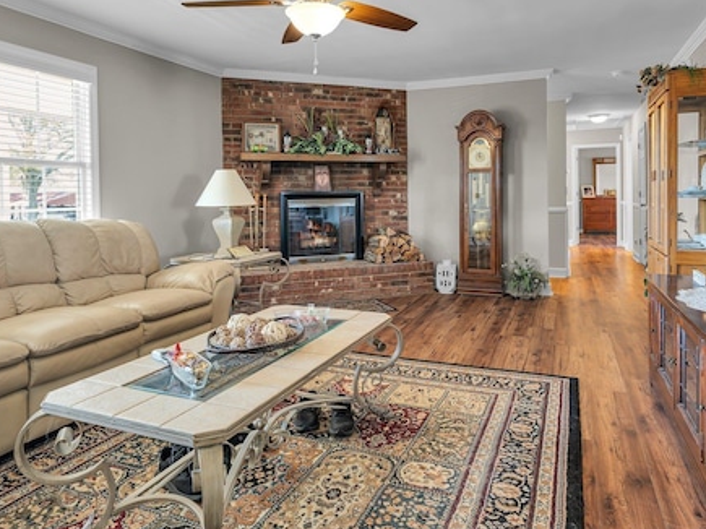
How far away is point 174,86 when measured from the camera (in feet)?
16.3

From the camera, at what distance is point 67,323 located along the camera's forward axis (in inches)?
104

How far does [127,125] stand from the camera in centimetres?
445

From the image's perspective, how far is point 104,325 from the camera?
2814 millimetres

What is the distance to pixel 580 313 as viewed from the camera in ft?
17.4

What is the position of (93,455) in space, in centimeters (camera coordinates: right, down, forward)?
(-117, 86, 240)

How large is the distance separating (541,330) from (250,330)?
125 inches

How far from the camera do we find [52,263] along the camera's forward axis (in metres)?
3.31

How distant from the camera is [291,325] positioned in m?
2.37

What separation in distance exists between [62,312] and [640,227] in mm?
8273

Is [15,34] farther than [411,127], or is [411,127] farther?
[411,127]

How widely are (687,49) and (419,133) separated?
2.64m

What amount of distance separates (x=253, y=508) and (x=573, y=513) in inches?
44.7

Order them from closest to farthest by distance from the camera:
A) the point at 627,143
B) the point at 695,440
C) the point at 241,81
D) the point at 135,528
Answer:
the point at 135,528 → the point at 695,440 → the point at 241,81 → the point at 627,143

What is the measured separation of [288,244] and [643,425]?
13.1 feet

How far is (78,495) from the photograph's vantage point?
2.04 meters

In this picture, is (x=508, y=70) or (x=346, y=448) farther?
(x=508, y=70)

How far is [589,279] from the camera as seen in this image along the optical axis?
7.29 m

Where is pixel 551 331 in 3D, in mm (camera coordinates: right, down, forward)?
(1617, 555, 4620)

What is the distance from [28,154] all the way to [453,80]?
4.46 metres

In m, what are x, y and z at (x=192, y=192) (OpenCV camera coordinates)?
(-1.55, -0.69, 5.22)

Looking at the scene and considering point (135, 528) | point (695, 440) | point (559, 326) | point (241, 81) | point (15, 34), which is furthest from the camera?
point (241, 81)

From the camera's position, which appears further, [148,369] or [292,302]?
[292,302]
